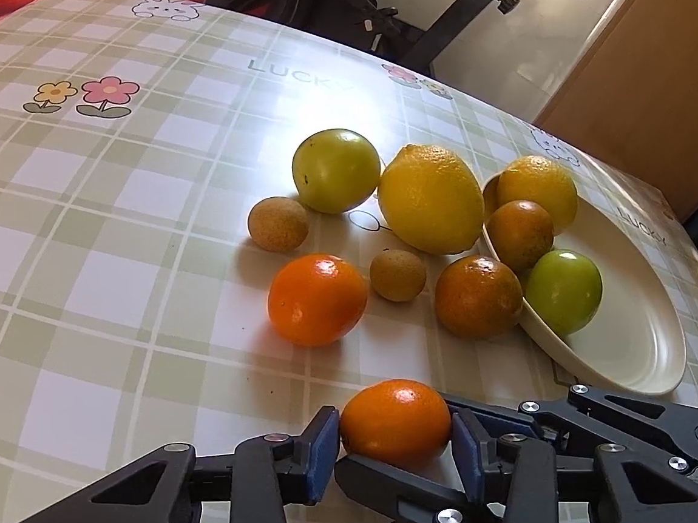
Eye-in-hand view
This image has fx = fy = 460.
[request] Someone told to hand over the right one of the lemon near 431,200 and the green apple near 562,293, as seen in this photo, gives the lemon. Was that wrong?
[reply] yes
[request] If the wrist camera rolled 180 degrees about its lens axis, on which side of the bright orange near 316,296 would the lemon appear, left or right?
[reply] left
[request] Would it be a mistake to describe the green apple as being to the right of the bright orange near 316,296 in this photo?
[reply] no
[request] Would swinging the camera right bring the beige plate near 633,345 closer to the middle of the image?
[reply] yes
